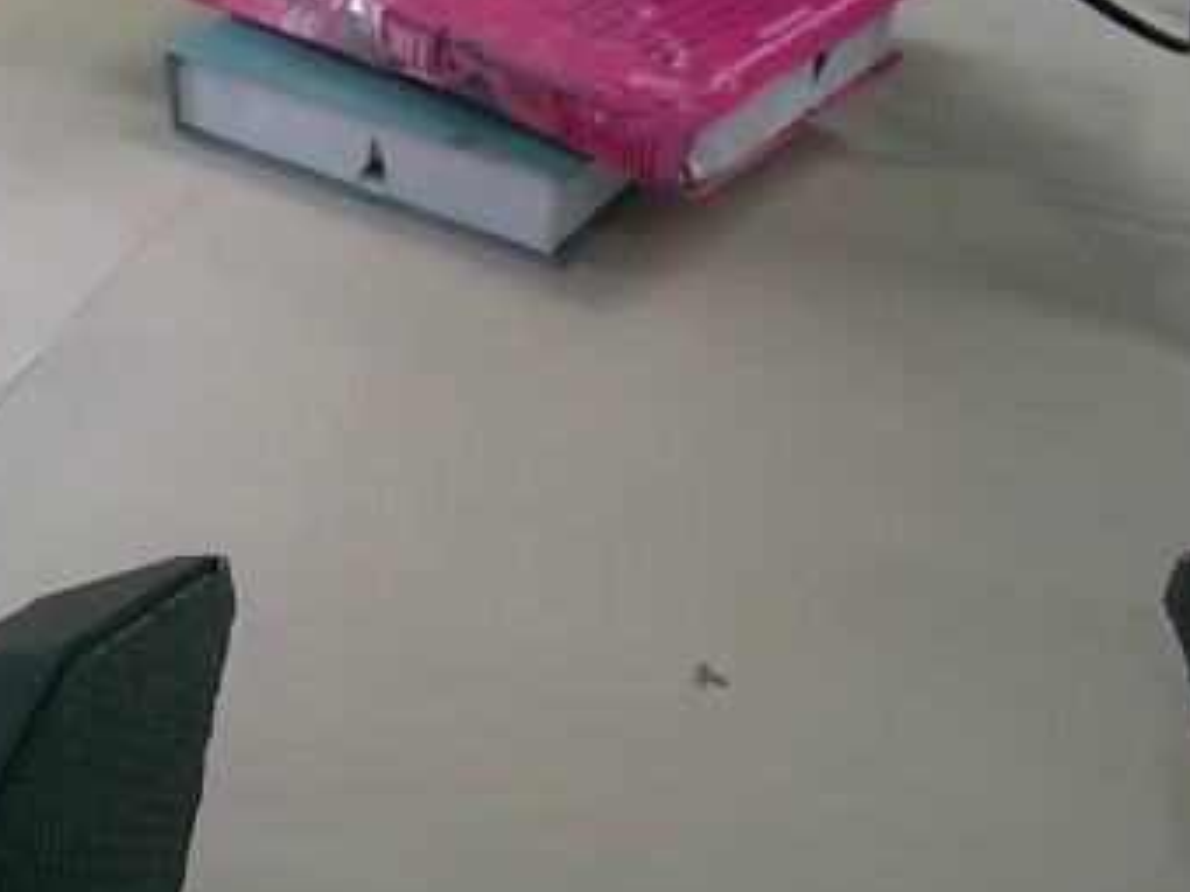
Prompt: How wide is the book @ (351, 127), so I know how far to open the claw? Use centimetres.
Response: About 3.8 centimetres.

